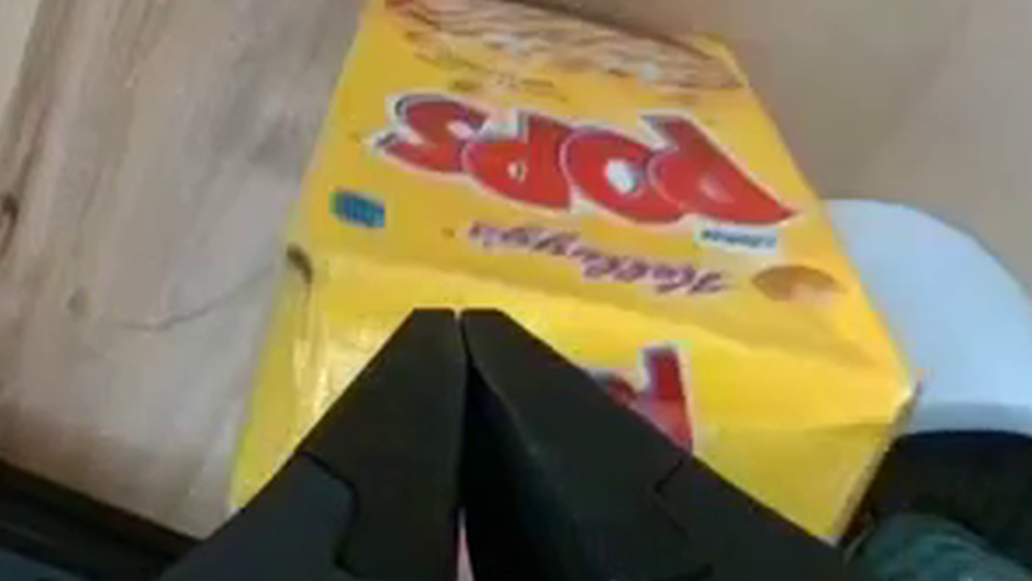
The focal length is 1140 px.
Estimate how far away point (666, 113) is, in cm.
18.7
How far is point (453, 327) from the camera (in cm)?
10.0
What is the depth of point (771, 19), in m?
0.232
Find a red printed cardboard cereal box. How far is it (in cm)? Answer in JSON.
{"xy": [554, 180], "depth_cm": 15.7}
